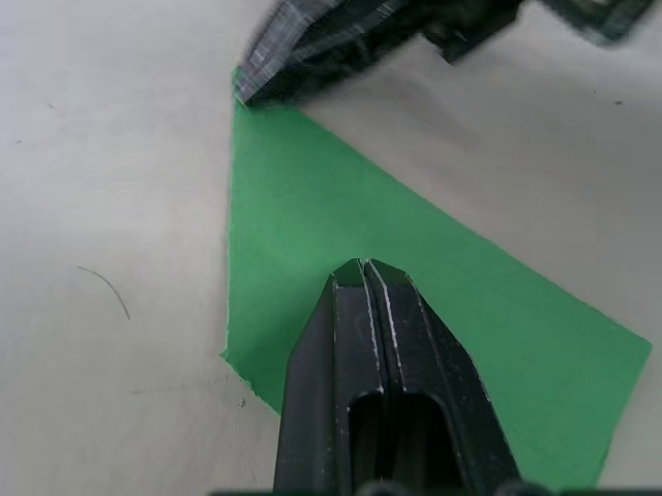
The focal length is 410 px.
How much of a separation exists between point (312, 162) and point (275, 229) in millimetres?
25

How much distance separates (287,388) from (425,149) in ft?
0.297

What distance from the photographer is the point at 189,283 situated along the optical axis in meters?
0.095

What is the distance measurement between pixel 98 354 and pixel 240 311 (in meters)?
0.032

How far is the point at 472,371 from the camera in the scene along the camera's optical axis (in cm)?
6.4

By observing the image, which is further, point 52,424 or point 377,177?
point 377,177

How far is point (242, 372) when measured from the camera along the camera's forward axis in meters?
0.087

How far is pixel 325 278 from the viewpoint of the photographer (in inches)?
3.89

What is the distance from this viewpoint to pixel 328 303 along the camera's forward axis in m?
0.074

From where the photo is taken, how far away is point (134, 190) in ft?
0.358

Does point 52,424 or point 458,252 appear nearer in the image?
point 52,424

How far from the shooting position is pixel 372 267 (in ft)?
0.269

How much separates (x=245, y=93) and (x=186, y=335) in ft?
0.223

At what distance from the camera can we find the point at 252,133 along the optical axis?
0.382ft

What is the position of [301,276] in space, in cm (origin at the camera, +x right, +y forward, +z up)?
(-0.7, 9.8, -0.7)

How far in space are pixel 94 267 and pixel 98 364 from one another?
23 millimetres

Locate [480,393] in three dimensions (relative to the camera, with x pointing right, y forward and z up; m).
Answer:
(0.022, 0.061, -0.022)

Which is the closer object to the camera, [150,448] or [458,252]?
[150,448]

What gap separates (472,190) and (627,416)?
7.0cm

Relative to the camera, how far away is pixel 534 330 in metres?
0.100

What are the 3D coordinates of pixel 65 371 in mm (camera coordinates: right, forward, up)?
(-57, 87, -27)
